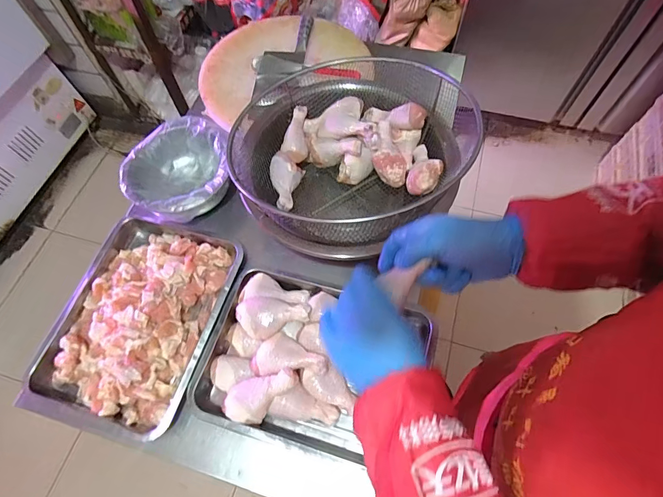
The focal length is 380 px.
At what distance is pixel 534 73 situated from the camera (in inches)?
61.41

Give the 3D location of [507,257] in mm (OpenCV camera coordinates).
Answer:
(176, 9, 385)

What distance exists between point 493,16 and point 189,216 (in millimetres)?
1365

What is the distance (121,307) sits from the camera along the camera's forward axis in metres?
0.630

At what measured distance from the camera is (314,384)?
0.581m

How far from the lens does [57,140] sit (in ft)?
5.588

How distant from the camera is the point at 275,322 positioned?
0.602m

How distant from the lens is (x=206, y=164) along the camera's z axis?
2.605 ft

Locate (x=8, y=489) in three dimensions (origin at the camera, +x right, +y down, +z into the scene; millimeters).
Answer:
(-1158, 863, 1361)

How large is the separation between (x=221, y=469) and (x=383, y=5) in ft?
6.367

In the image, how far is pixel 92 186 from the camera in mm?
1793

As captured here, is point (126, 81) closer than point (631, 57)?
No

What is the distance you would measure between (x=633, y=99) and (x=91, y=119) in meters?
2.373

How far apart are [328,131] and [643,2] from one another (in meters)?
1.303

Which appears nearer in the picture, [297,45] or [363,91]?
[363,91]

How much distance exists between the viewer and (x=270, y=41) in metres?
0.906

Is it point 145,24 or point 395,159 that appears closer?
point 395,159

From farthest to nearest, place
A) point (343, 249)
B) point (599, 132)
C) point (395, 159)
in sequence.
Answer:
point (599, 132) > point (395, 159) > point (343, 249)

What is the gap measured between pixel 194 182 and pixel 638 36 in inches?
62.32

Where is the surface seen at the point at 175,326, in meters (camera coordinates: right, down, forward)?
(-0.255, 0.128, 0.619)

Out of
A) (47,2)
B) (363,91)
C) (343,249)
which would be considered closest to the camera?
(343,249)

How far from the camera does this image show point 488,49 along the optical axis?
59.60 inches

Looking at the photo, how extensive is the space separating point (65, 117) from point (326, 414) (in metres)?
1.843
